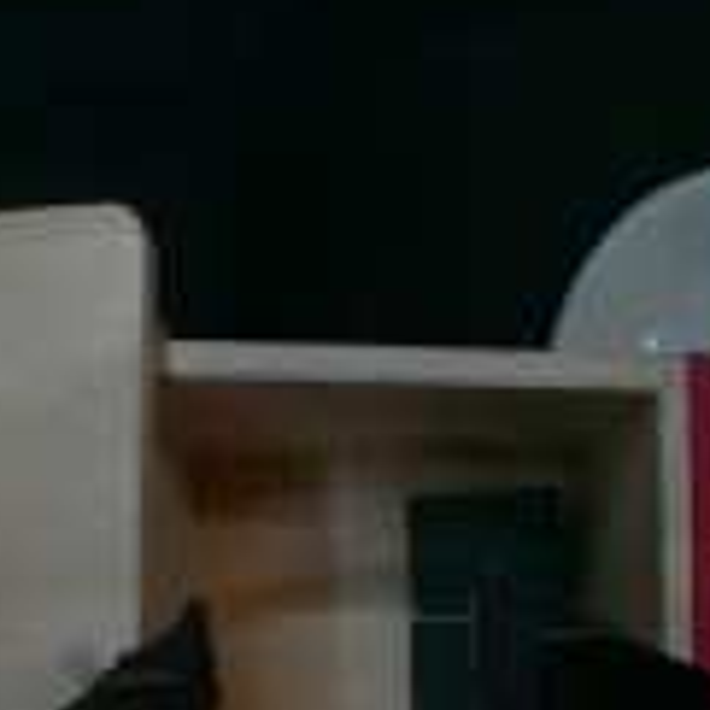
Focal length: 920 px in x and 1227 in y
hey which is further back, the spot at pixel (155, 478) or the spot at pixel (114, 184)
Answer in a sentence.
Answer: The farther one is the spot at pixel (114, 184).
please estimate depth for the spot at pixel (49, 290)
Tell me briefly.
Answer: Depth: 6.7 inches.
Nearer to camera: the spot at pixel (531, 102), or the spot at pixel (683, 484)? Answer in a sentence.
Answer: It looks like the spot at pixel (683, 484) is nearer.
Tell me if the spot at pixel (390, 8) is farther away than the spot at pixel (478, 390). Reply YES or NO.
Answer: YES.
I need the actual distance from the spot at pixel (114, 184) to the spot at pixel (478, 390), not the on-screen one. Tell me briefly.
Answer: Somewhere around 6.3 inches.
